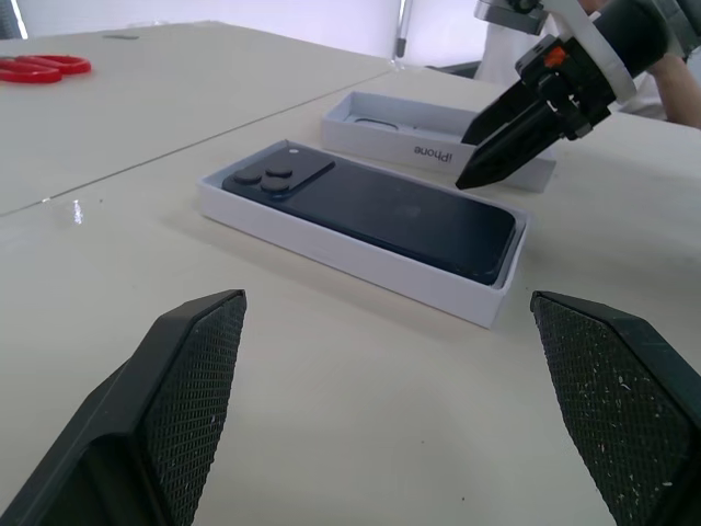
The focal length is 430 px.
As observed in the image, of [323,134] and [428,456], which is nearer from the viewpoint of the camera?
[428,456]

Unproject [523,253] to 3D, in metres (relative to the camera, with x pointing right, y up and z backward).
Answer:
(0.099, 0.007, -0.251)

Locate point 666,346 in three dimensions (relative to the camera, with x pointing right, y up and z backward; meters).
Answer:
(0.051, -0.013, -0.069)

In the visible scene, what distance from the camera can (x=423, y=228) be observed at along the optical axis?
22.9 cm

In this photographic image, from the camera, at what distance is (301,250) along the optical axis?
228 millimetres

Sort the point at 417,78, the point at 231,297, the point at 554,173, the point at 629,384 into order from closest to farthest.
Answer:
the point at 629,384, the point at 231,297, the point at 554,173, the point at 417,78

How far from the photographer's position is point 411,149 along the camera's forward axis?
35.0 centimetres

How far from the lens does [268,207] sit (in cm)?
22.7

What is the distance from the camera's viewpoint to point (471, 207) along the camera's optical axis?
25.5cm

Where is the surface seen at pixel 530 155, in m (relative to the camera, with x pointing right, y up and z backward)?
(0.112, 0.070, -0.272)

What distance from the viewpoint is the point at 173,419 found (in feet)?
0.213

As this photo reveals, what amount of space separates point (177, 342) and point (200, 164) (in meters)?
0.269

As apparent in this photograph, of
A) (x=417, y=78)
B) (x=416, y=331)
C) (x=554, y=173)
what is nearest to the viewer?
(x=416, y=331)

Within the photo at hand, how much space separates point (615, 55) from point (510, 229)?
11.2cm

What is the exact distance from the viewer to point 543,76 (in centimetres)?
25.1

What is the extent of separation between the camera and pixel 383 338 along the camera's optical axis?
0.186 m

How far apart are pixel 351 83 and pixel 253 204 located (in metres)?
0.376

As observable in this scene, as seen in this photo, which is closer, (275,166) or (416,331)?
(416,331)

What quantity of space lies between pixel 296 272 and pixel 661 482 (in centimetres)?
17.5

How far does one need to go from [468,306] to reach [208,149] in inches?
9.48

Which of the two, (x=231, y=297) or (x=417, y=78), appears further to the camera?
(x=417, y=78)

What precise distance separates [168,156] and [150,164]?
1.8 cm

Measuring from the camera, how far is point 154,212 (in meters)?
0.254
